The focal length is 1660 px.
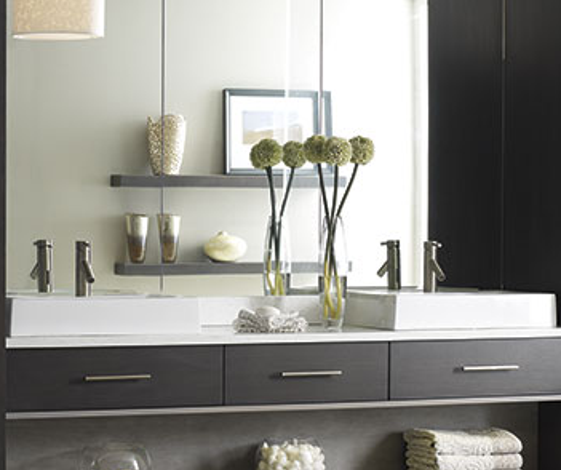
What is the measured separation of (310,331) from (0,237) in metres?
1.04

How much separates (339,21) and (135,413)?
155 centimetres

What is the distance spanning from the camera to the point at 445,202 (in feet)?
18.6

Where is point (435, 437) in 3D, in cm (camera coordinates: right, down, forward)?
(48, 63, 519)

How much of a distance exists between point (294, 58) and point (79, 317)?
48.4 inches

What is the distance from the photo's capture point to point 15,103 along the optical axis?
16.6 feet

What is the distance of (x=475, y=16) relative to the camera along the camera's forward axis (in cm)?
570

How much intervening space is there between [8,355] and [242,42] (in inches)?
52.7

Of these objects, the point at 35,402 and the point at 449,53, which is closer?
the point at 35,402

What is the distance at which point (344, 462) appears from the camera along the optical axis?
5.28m

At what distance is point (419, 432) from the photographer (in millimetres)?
5253

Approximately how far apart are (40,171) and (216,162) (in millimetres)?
573

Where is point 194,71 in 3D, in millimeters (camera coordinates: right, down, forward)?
(-273, -519, 5273)

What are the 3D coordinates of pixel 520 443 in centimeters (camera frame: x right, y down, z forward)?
(77, 67, 535)

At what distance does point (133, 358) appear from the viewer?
4.78 meters

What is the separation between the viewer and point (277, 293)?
211 inches

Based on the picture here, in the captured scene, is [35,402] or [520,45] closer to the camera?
[35,402]

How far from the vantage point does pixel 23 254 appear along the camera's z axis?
4.99 meters

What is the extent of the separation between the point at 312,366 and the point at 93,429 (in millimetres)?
681

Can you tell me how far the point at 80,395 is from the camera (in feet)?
15.5
